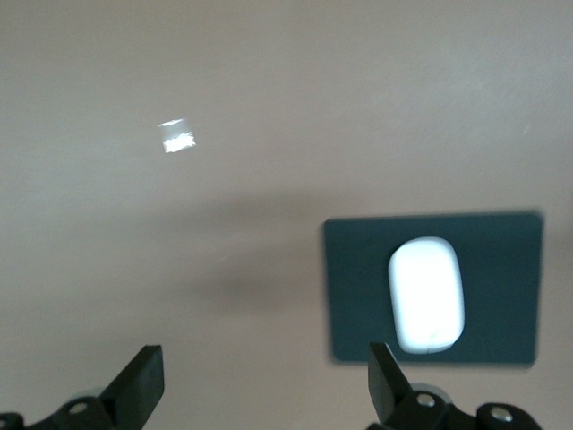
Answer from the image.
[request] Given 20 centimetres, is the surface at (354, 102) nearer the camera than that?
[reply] no
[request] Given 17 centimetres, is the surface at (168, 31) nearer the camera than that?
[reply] no
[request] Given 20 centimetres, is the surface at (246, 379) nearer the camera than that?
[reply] no
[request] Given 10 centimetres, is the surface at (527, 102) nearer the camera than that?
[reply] no
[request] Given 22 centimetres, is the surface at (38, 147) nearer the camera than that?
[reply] no
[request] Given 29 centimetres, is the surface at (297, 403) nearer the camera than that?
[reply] no
